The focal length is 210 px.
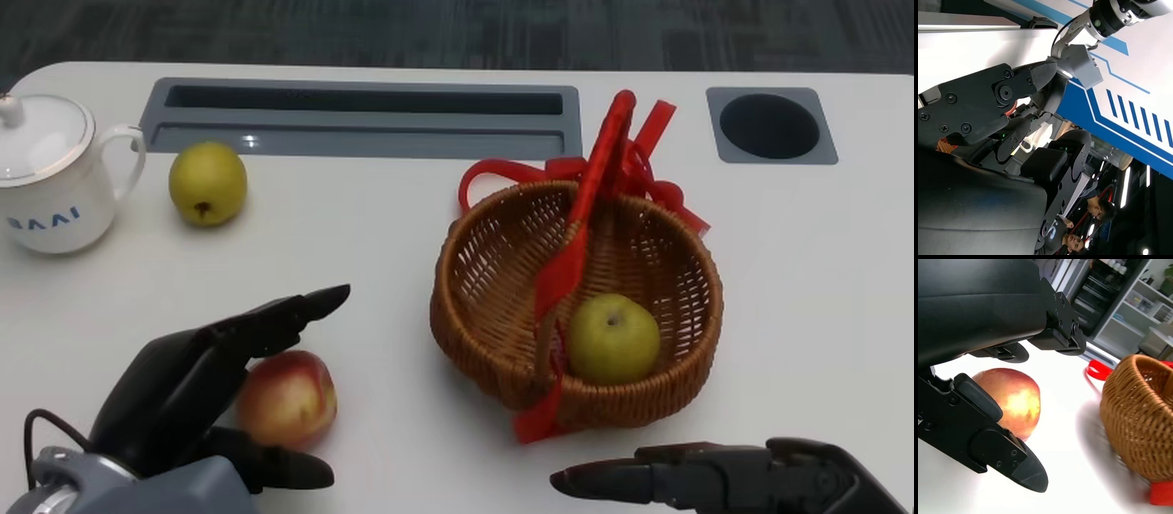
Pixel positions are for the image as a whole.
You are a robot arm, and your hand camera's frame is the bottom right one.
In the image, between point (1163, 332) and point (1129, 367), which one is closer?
point (1129, 367)

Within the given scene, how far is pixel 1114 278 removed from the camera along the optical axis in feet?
10.24

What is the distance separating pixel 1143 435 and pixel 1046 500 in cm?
10.5

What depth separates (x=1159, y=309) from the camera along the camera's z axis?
3235 millimetres

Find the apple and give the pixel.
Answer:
(1011,401)

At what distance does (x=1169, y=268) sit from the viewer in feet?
9.83

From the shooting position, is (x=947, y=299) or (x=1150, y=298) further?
(x=1150, y=298)

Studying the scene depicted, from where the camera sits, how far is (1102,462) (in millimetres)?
240

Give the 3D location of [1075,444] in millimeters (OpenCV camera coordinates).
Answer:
(35, 67, 243)

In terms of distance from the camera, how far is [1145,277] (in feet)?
10.13

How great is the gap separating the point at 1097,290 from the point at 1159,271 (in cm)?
89.3

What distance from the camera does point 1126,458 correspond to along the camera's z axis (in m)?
0.23

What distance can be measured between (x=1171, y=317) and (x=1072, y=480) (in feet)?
12.26

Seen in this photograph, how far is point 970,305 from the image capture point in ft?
0.21

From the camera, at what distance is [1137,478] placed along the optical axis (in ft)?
0.81

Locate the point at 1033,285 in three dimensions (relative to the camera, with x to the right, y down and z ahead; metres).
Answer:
(-0.005, -0.040, 0.084)

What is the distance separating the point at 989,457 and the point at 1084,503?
0.437ft

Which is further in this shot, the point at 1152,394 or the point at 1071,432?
the point at 1071,432
